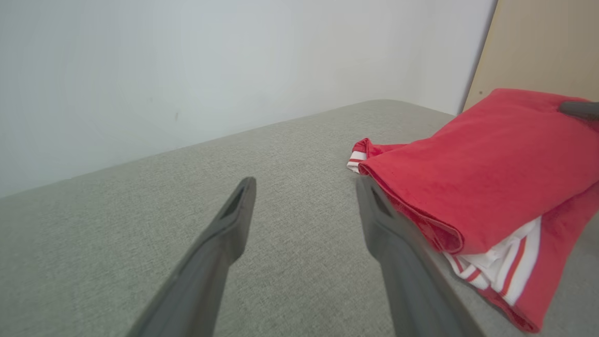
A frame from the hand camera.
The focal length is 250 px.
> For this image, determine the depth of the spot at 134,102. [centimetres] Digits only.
41.7
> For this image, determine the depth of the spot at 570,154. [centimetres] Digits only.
20.3
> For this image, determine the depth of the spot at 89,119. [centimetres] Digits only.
38.9
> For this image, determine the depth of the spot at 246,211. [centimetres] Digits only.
8.9
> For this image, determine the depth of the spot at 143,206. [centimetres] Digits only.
20.2
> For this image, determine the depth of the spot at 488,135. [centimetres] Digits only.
24.6
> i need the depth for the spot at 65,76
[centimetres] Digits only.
35.1
